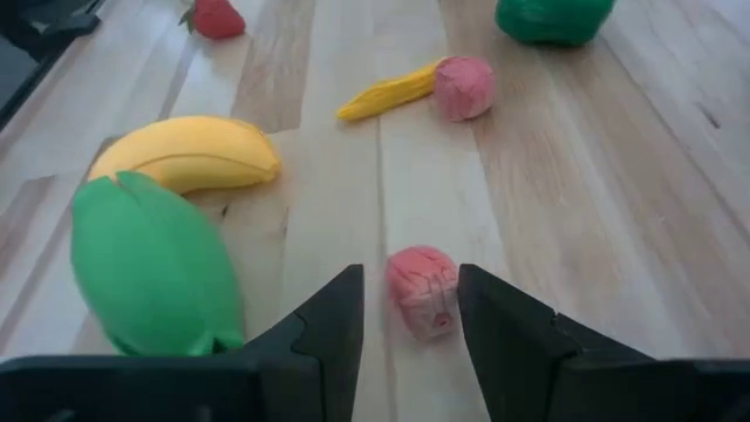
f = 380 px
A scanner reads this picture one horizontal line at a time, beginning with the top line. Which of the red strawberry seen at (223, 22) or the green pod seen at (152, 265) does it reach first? the red strawberry
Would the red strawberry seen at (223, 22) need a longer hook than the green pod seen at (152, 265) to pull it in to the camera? yes
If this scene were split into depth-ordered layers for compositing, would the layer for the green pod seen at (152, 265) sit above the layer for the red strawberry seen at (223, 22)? yes
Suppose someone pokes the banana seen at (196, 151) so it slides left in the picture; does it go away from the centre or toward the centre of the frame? away from the centre
